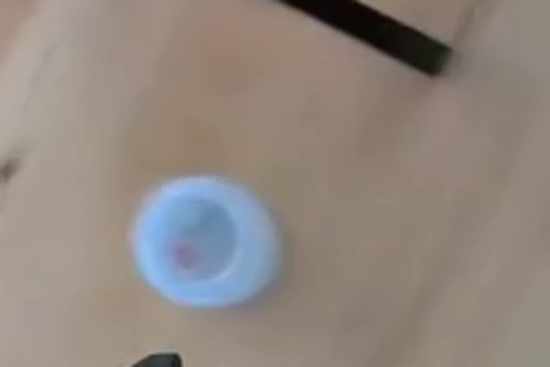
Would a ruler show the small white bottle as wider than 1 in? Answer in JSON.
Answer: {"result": true}
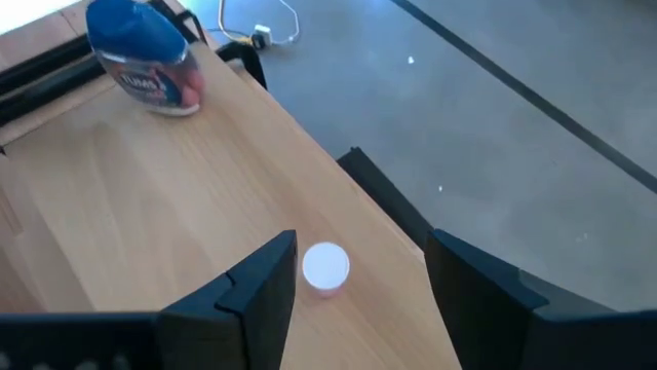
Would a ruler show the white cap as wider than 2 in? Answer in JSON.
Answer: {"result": false}
